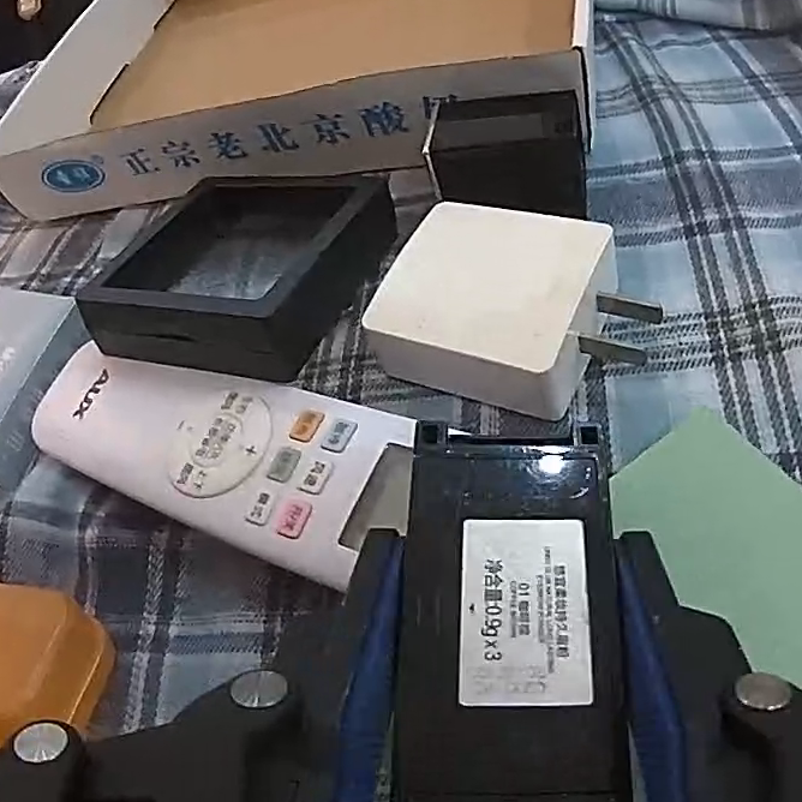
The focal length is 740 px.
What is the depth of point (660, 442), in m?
0.149
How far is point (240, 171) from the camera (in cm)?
23.3
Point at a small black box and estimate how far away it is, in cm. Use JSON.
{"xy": [509, 623], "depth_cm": 10.4}
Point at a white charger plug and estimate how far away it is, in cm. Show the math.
Pixel: (497, 303)
Endpoints: (488, 402), (540, 214)
Span in pixels = √((540 - 488)² + (402 - 214)²) = 195 px
Real span ≈ 4.7 cm
Depth = focal length · real span / span in pixels = 740 · 4.7 / 195 = 17.8 cm
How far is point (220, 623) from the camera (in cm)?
14.9
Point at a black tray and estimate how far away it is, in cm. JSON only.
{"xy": [239, 267], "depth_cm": 19.2}
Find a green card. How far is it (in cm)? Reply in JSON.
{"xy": [755, 593], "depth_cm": 12.8}
